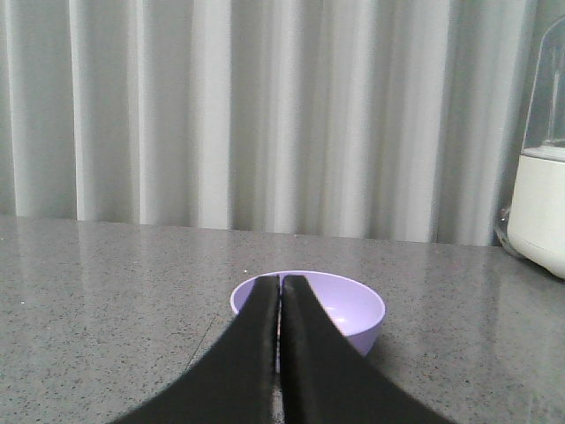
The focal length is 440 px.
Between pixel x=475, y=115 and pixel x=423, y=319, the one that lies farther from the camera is pixel x=475, y=115.
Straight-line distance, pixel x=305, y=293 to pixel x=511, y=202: 75.3 cm.
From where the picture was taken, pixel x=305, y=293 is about 10.4 cm away.
